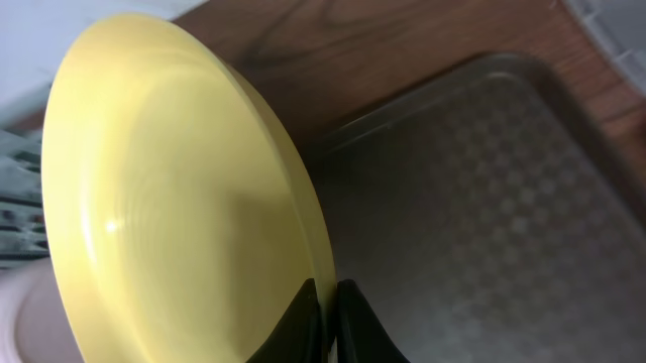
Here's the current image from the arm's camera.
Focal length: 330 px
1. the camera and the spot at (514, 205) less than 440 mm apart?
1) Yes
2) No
1
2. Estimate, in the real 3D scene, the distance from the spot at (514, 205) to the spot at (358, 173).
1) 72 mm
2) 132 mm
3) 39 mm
2
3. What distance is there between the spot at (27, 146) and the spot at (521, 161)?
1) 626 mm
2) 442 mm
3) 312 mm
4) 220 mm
2
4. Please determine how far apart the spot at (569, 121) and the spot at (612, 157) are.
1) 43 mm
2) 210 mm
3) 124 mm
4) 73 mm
1
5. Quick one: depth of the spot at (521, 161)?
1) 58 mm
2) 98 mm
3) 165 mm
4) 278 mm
4
